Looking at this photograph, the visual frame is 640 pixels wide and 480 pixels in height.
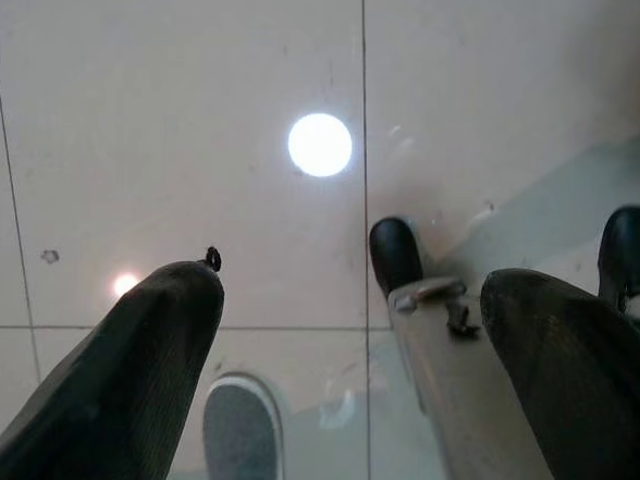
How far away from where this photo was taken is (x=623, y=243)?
0.604 m

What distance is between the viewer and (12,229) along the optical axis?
0.692 m

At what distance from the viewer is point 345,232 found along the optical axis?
2.122ft

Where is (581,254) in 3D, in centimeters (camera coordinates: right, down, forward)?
(37.8, 2.1, 63.2)

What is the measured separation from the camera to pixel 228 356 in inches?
26.88

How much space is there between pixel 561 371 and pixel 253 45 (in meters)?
0.616

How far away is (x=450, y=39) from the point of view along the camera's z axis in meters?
0.583

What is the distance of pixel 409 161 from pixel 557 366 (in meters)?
0.565

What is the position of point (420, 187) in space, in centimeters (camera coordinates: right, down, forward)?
(14.3, -7.4, 62.2)

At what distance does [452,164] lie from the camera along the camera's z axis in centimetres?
61.5

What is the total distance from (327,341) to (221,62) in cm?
43.1

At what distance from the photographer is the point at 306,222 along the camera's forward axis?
0.645 meters

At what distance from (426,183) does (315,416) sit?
15.60 inches

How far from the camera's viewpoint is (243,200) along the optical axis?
641mm
